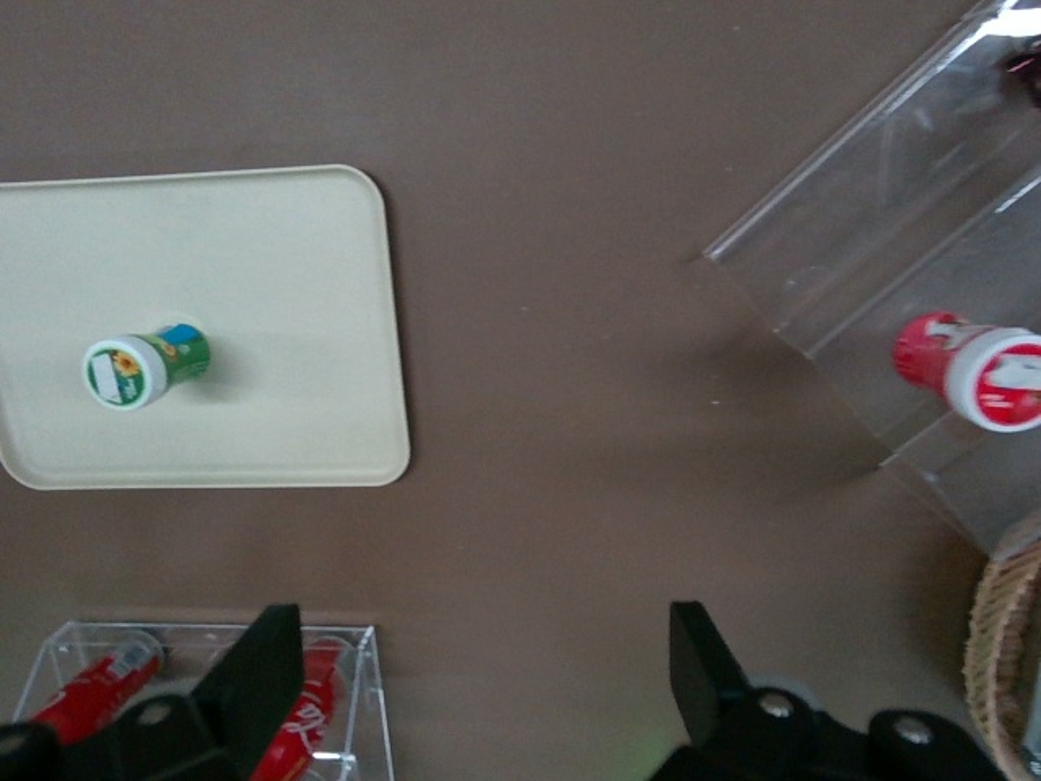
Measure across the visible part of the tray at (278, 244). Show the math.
Real size ≈ 27.5 cm
Opposite edges: (199, 172), (206, 486)
Apparent size = √((206 - 199)² + (486 - 172)²) = 314 px
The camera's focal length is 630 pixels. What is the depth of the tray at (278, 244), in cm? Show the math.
Distance from the camera = focal length × real size / apparent size = 630 × 27.5 / 314 = 55.2 cm
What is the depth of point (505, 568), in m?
0.58
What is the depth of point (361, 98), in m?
0.47
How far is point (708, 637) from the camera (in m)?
0.12
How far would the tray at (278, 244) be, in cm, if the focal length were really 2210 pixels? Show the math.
Distance from the camera = focal length × real size / apparent size = 2210 × 27.5 / 314 = 193.6 cm
